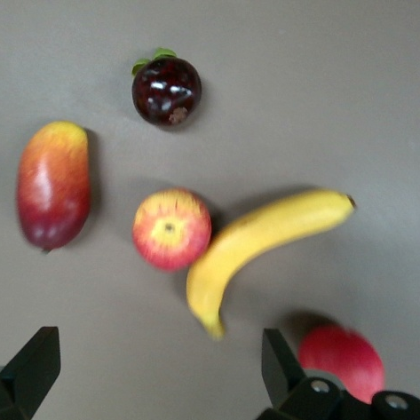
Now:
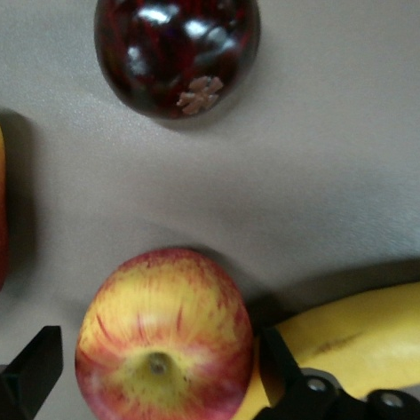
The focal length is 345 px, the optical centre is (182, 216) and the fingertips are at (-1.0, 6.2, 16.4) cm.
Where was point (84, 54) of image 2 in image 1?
[121, 98]
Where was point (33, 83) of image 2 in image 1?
[97, 113]
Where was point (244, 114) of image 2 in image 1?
[201, 120]
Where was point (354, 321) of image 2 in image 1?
[257, 213]
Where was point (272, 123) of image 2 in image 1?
[215, 124]
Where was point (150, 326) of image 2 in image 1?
[164, 209]
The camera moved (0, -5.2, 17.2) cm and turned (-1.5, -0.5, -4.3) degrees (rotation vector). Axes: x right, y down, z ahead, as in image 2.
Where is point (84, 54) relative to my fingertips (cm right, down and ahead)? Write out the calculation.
Match in image 1: (121, 98)
Lens distortion: small
Without the rotation = (121, 98) rotated by (1.5, 0.5, 4.3) degrees = (133, 84)
Shift in x = 133 - 84 = 49 px
Pixels from centre = 133 - 182 = -49 px
Depth = (focal length · move right - pixels from centre · move ahead) / shift = (345 · 0 - (-49) · 17.2) / 49 = (0 - (-842.8)) / 49 = 842.8 / 49 = 17.2 cm
Right of the camera = (x - centre x) · depth / focal length = (84 - 182) · 17.2 / 345 = -4.9 cm
Down from the camera = (y - centre y) · depth / focal length = (54 - 216) · 17.2 / 345 = -8.1 cm
Offset = (right, down, depth) - fingertips = (-4.9, -8.1, 17.2) - (-1.0, 6.2, 16.4) = (-3.9, -14.3, 0.8) cm
Is that point where the fingertips would close? no
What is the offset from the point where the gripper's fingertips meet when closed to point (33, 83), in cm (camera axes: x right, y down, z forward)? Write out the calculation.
Match in image 1: (97, 113)
Lens distortion: small
Without the rotation = (97, 113) rotated by (1.5, 0.5, 4.3) degrees = (108, 97)
Shift in x = 108 - 33 = 75 px
Pixels from centre = 108 - 182 = -74 px
Depth = (focal length · move right - pixels from centre · move ahead) / shift = (345 · 0 - (-74) · 17.2) / 75 = (0 - (-1272.8)) / 75 = 1272.8 / 75 = 17.0 cm
Right of the camera = (x - centre x) · depth / focal length = (33 - 182) · 17.0 / 345 = -7.3 cm
Down from the camera = (y - centre y) · depth / focal length = (83 - 216) · 17.0 / 345 = -6.6 cm
Offset = (right, down, depth) - fingertips = (-7.3, -6.6, 17.0) - (-1.0, 6.2, 16.4) = (-6.3, -12.8, 0.6) cm
Is that point where the fingertips would close? no
